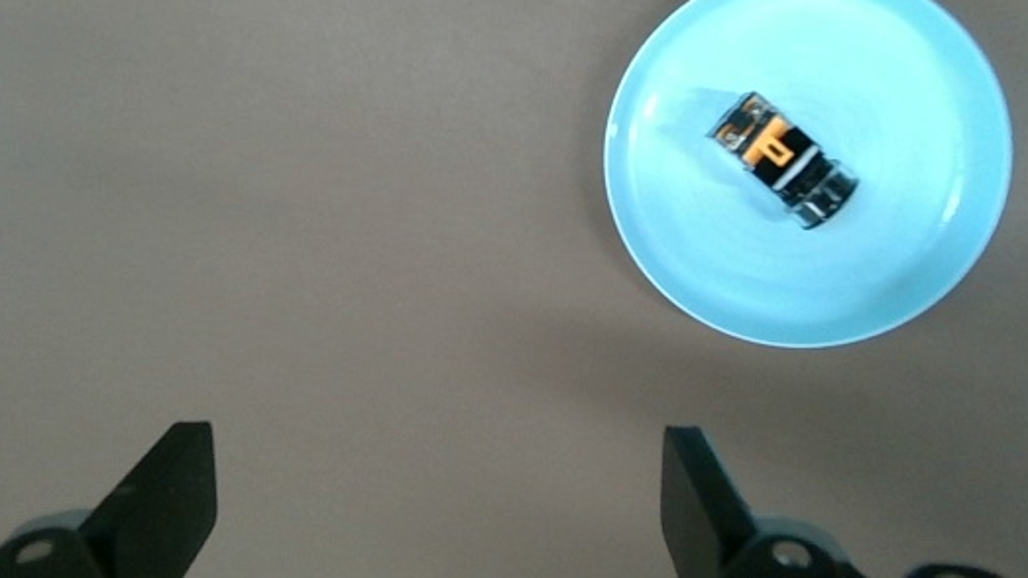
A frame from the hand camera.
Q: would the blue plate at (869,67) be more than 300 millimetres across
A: No
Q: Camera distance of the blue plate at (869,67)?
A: 370 millimetres.
